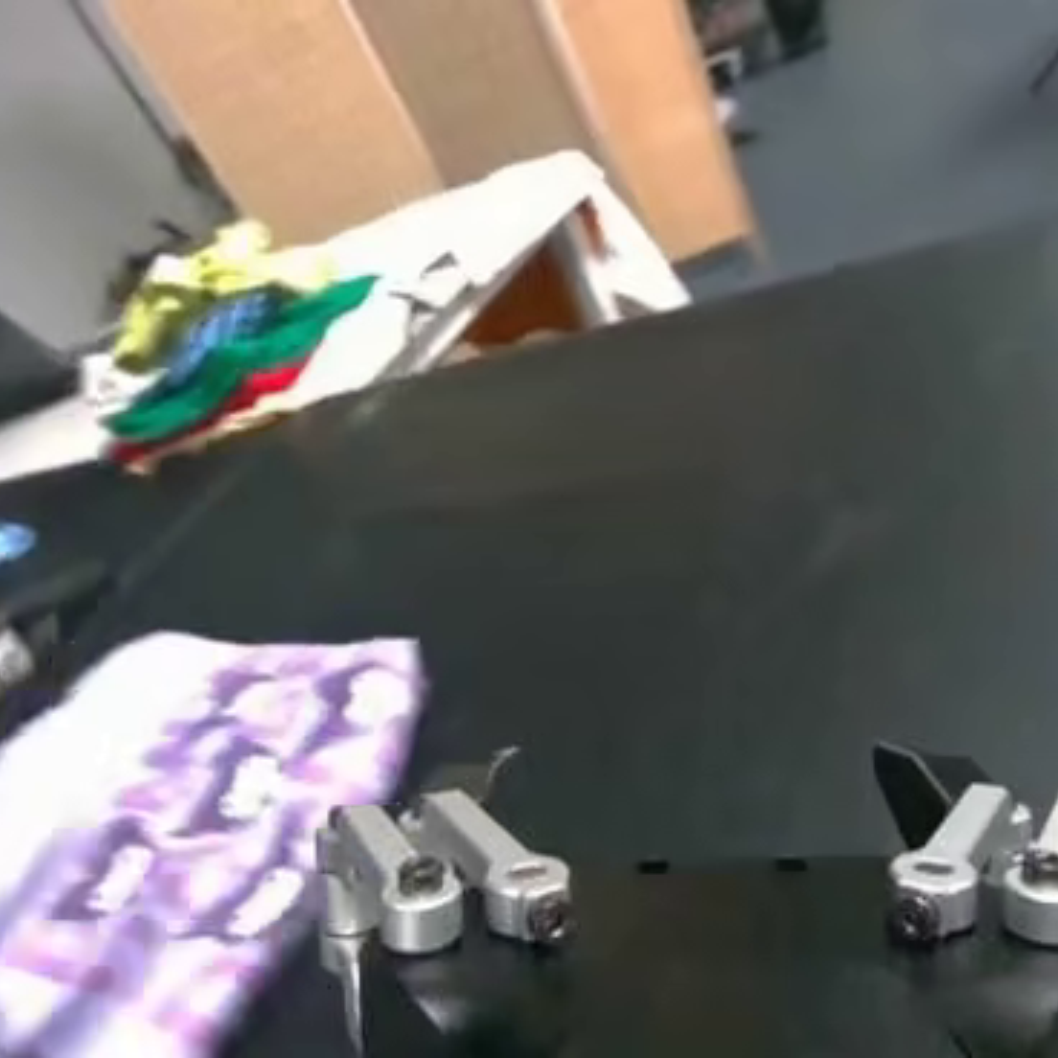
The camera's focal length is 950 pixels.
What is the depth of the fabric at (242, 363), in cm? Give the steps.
Real span ≈ 31.2 cm
Edges: (124, 438), (374, 280)
Span in pixels = √((374 − 124)² + (438 − 280)²) = 296 px
Depth = focal length × real span ÷ span in pixels = 950 × 31.2 ÷ 296 = 100.1 cm
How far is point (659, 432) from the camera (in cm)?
53.5
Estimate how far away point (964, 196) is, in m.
2.530
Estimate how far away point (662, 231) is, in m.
2.679
